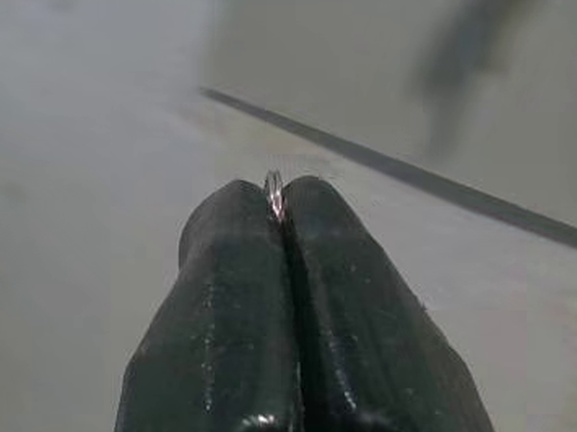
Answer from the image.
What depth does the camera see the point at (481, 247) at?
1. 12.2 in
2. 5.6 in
1
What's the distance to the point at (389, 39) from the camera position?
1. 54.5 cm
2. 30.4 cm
2
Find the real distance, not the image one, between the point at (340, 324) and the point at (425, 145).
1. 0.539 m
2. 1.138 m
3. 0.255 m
3
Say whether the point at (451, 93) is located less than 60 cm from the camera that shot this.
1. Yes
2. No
1
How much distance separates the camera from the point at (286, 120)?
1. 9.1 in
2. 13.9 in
2
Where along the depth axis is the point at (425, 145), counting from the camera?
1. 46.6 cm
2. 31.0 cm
2
